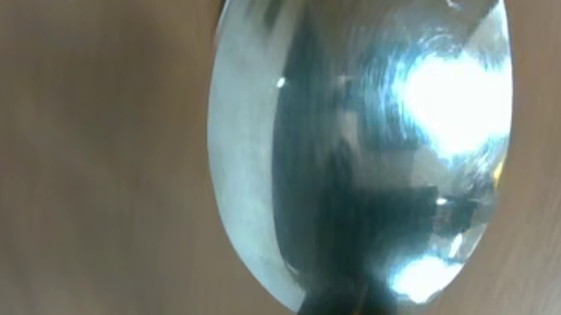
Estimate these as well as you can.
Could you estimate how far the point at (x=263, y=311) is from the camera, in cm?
The camera is 25 centimetres from the point at (x=263, y=311).

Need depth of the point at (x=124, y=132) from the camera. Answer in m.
I'd estimate 0.22 metres.

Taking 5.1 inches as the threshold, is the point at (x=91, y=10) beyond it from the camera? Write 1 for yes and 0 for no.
1

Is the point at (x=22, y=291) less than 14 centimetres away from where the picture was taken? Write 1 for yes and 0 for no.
0

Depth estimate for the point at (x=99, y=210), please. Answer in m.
The depth is 0.25 metres.

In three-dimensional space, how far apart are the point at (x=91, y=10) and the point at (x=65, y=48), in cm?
Close to 2 centimetres.

